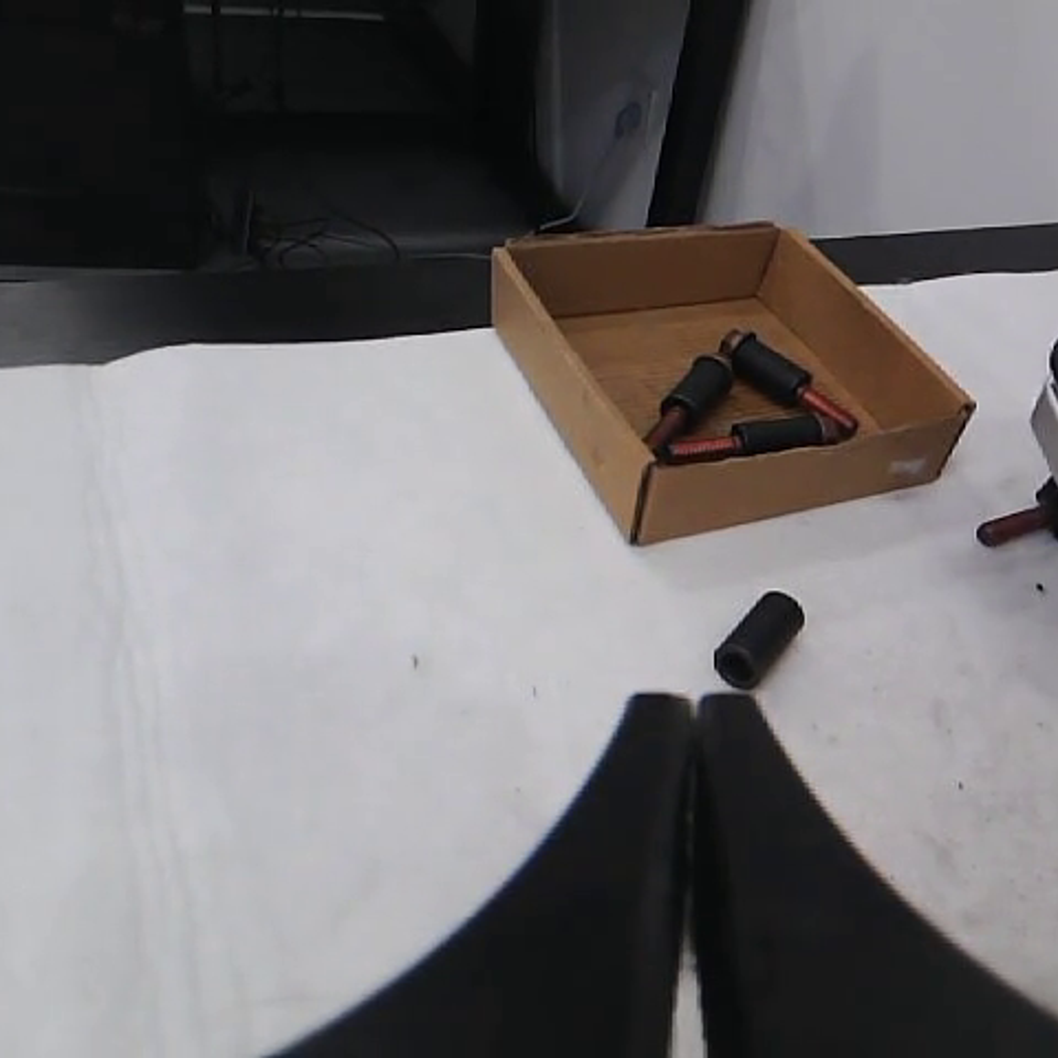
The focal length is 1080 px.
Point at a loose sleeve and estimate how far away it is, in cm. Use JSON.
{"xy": [759, 638], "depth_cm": 35.8}
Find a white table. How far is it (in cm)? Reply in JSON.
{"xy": [305, 574], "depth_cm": 36.2}
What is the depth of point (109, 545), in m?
0.36
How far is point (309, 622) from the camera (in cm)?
34.6
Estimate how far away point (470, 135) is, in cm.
223.9
